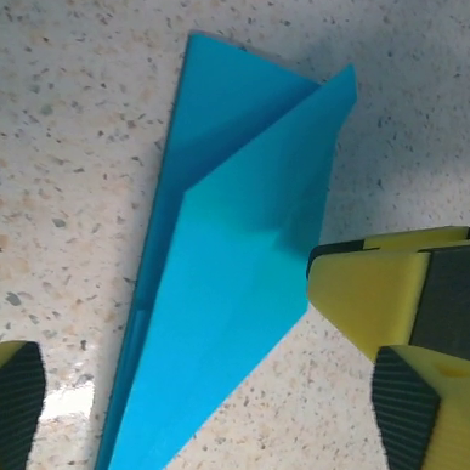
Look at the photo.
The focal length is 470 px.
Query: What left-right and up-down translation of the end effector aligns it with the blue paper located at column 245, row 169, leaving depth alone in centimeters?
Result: Right: 1.3 centimeters; up: 0.1 centimeters.
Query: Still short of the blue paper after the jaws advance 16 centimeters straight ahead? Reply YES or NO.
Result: NO.
